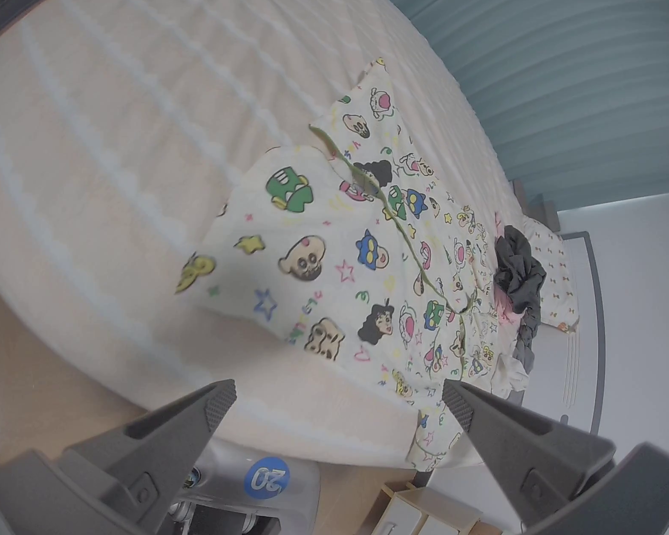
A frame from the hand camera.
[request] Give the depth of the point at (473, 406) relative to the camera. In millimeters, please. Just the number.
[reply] 65
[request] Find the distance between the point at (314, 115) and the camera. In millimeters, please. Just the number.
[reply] 250
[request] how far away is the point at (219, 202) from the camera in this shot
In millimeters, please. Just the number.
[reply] 176
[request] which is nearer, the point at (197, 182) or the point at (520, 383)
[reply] point at (197, 182)
